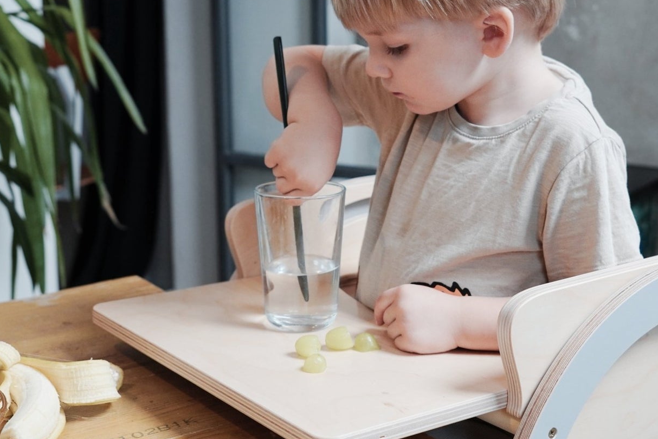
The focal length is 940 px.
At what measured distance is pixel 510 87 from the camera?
1.02 meters

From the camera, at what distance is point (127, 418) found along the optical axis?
86 centimetres

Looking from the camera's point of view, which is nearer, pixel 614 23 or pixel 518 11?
pixel 518 11

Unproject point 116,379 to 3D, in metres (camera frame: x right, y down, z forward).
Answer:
(-0.20, 0.15, 0.90)

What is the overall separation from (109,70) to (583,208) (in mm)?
1176

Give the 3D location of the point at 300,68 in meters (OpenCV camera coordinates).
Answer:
(-0.04, -0.20, 1.21)

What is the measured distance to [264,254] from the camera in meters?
0.98

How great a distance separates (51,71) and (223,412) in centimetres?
211

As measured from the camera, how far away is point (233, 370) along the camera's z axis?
85cm

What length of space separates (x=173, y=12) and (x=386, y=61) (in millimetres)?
2142

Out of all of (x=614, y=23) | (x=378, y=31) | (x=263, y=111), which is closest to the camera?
(x=378, y=31)

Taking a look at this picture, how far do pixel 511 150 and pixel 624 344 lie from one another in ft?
0.90

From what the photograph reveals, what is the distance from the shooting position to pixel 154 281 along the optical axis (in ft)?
11.3

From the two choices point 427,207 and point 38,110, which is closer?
point 427,207

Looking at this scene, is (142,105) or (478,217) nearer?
(478,217)

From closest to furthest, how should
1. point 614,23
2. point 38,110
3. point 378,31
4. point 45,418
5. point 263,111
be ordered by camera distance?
point 45,418 → point 378,31 → point 38,110 → point 614,23 → point 263,111

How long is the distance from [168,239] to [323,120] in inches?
90.7

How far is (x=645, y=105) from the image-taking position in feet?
7.68

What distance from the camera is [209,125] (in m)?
3.07

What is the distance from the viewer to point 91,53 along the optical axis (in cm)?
318

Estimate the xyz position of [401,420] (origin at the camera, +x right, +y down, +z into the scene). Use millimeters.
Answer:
(57, 157, 738)

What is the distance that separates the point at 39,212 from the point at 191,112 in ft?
4.36

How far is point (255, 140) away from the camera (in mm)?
2980
